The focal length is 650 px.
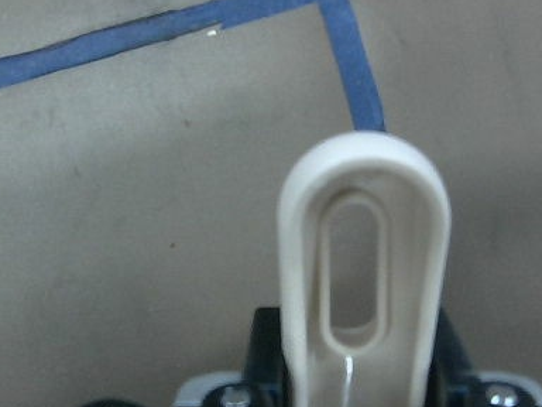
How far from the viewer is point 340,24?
20.8 centimetres

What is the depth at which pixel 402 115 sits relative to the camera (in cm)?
20.9

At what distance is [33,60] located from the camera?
21.6 cm

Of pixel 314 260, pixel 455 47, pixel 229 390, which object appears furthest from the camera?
pixel 455 47

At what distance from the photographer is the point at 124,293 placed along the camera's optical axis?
219 millimetres

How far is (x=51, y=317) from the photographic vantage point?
221 millimetres

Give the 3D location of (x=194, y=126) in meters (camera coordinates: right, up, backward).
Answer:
(-0.025, 0.025, -0.214)

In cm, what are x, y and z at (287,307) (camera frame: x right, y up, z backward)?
(0.3, -2.1, -13.1)

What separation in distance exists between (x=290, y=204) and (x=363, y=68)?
97 millimetres

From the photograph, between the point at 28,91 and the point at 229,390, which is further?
the point at 28,91

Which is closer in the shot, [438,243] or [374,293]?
[438,243]

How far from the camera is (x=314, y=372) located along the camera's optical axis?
0.496ft

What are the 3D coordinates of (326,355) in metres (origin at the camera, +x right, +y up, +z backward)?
(0.013, -0.035, -0.150)

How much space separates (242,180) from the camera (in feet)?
0.702

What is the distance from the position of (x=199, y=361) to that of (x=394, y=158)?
124mm

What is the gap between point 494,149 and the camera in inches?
8.18

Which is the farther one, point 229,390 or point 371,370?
point 371,370

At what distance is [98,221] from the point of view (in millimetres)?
218

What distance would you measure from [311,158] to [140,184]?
0.104 m

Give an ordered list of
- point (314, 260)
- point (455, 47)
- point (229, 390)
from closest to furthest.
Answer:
point (229, 390)
point (314, 260)
point (455, 47)

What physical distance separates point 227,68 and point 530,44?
0.097 meters

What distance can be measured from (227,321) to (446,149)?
9.1cm

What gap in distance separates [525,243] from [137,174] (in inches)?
5.07
